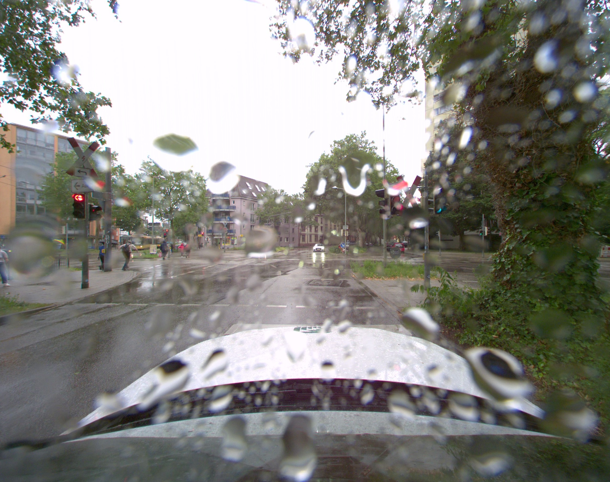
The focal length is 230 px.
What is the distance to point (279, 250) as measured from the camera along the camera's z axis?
37.3m

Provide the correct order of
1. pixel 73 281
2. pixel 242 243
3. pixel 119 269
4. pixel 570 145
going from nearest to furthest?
1. pixel 570 145
2. pixel 73 281
3. pixel 119 269
4. pixel 242 243

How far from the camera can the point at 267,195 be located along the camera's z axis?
54.5 meters

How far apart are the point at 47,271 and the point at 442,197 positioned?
64.0ft

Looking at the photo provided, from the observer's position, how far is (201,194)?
3749cm

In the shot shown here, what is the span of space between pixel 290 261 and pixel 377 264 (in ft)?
21.1

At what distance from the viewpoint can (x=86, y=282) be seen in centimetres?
894

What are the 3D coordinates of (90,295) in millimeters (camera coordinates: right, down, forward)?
(-6452, 1621, 6716)

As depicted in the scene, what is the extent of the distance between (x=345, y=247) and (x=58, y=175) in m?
26.0

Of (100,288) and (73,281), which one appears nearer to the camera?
(100,288)

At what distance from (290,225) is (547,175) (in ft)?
180

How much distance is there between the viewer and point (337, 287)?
27.3 metres

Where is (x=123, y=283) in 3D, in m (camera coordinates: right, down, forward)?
(-7.17, 1.66, 8.82)

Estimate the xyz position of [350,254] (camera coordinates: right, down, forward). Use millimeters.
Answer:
(4921, 1799, 27457)

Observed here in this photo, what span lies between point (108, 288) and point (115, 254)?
6.39m

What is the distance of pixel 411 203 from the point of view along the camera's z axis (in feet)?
23.2

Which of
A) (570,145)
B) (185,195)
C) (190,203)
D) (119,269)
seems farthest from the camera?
(185,195)

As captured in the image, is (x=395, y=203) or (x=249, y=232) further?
(x=249, y=232)

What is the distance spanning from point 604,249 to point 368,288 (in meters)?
28.5

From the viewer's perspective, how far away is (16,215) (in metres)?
41.5

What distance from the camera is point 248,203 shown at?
183ft

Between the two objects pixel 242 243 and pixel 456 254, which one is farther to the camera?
pixel 242 243

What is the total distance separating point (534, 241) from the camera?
3468 centimetres
